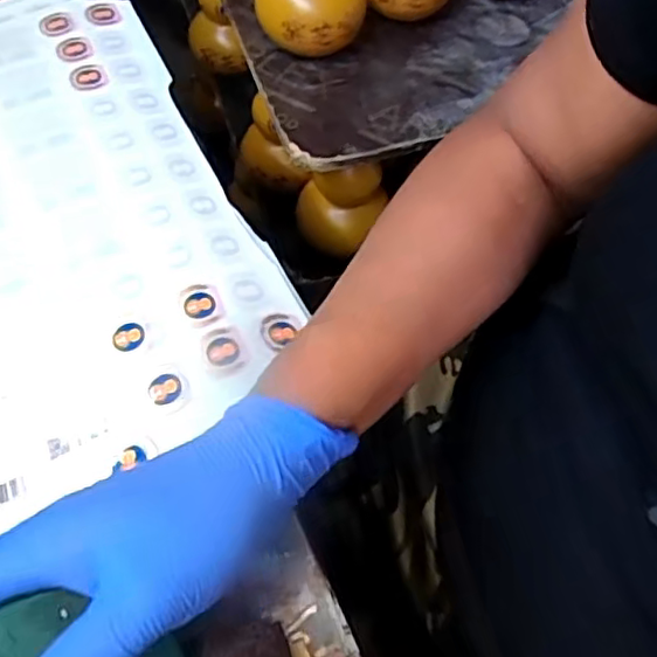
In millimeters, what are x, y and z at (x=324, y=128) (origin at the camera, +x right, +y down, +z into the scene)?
(-4, -179, 617)

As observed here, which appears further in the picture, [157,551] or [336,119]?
[336,119]

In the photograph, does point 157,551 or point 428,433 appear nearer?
point 157,551

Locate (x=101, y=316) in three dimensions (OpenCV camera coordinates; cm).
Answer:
(-12.3, -0.8, 39.2)

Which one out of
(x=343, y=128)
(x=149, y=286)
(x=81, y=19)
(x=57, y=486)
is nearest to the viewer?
(x=57, y=486)

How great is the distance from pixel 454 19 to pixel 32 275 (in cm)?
50.8

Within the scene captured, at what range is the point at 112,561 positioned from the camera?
241 millimetres

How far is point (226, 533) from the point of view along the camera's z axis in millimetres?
257

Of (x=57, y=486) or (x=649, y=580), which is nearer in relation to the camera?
(x=649, y=580)

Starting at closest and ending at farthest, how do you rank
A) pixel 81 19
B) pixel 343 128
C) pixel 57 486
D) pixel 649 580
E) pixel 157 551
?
1. pixel 157 551
2. pixel 649 580
3. pixel 57 486
4. pixel 81 19
5. pixel 343 128

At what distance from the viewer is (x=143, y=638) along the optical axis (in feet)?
0.780

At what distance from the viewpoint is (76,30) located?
51.0 centimetres

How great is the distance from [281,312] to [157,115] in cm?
17.9

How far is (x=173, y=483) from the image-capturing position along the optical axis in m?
0.259

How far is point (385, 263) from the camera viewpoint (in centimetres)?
32.2

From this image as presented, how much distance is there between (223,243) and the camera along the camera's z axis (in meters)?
0.422

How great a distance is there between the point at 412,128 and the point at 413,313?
0.352 meters

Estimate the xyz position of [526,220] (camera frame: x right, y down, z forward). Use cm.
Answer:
(9.6, -5.3, 33.8)

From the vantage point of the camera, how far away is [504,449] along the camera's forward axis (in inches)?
14.04

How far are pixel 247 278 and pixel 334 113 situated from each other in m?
0.279

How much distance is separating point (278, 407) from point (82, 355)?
0.503ft

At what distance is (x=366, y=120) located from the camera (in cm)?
62.4

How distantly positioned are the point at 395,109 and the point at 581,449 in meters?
0.409
